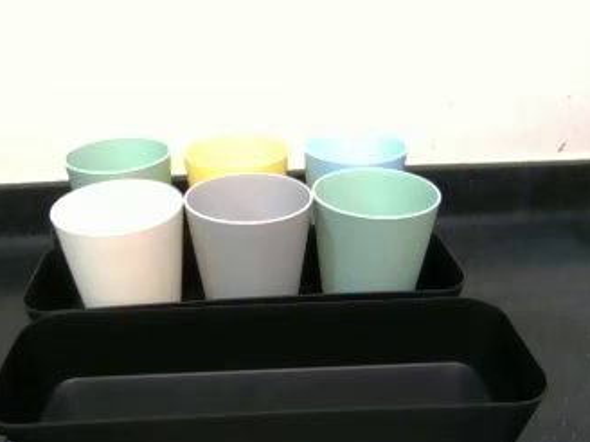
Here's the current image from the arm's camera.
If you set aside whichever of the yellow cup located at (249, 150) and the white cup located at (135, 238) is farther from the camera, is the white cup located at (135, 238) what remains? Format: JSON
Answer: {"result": "yes"}
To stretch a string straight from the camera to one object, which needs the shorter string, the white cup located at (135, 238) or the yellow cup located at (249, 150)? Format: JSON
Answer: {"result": "the white cup"}
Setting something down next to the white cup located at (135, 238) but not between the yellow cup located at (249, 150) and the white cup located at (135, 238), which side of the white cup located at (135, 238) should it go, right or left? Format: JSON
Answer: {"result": "left"}
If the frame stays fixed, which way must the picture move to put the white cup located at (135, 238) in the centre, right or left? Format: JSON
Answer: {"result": "right"}
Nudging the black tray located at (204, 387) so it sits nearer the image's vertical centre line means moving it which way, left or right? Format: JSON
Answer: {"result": "right"}
